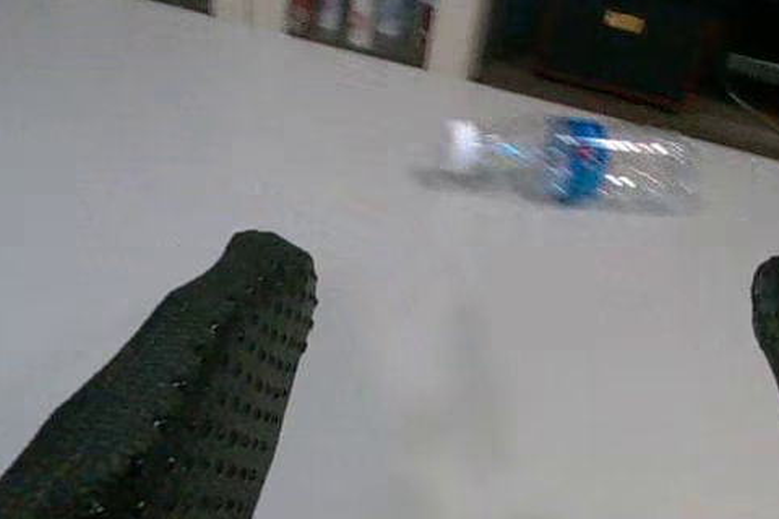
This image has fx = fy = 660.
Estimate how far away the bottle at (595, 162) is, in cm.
41.8
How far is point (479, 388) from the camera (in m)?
0.240
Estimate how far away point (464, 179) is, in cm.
39.5
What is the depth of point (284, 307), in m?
0.089
